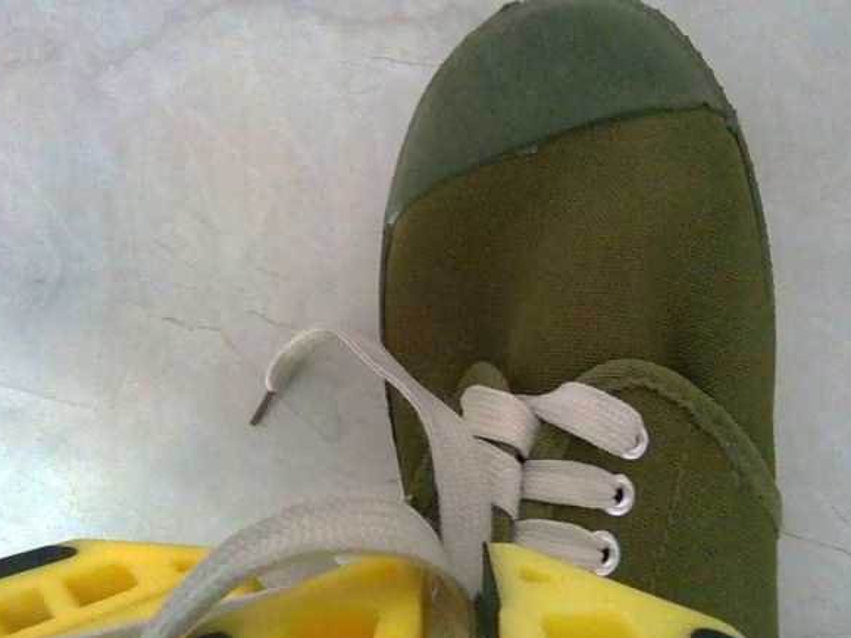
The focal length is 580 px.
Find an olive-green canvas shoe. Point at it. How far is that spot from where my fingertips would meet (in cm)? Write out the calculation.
Where the fingertips would meet: at (457, 572), depth ≈ 9.3 cm
Olive-green canvas shoe: at (575, 234), depth ≈ 13.1 cm
Forward = object depth - fingertip depth = 13.1 - 9.3 = 3.8 cm
Right of the fingertips ≈ 2.7 cm
Down from the fingertips ≈ -6.2 cm
Straight-line distance = √(forward² + right² + down²) = √(3.8² + 2.7² + (-6.2)²) = 7.8 cm
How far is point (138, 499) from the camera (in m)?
0.234
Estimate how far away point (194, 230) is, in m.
0.217
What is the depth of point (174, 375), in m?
0.225
